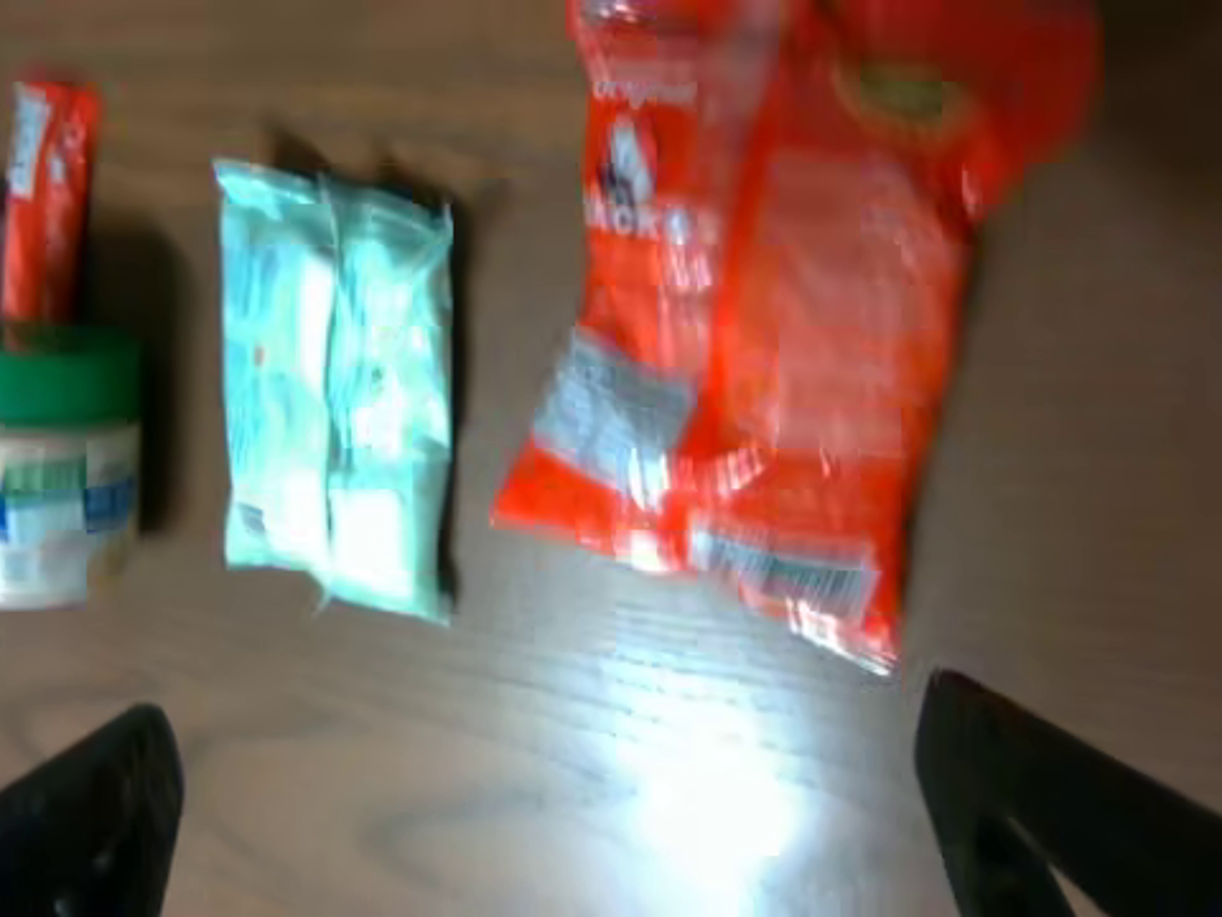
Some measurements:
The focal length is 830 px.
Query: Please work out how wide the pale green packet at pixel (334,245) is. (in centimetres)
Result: 6.8 centimeters
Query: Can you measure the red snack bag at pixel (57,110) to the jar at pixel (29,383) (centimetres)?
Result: 10.5 centimeters
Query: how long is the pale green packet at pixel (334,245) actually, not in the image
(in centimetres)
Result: 12.5 centimeters
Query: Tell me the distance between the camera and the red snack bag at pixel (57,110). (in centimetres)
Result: 28.0 centimeters
